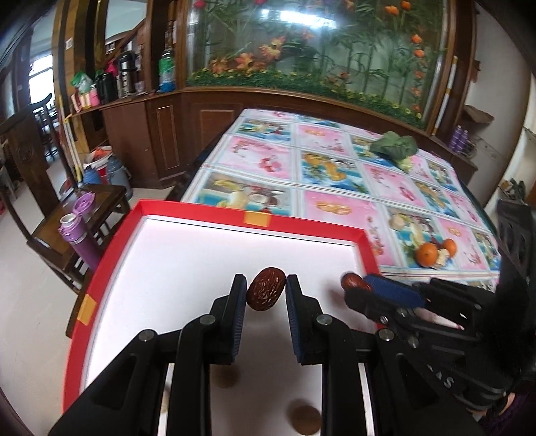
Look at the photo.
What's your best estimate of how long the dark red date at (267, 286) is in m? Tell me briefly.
0.028m.
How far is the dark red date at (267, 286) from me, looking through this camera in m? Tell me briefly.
Roughly 0.114m.
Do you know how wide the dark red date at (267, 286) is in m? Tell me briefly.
Best guess: 0.018m.
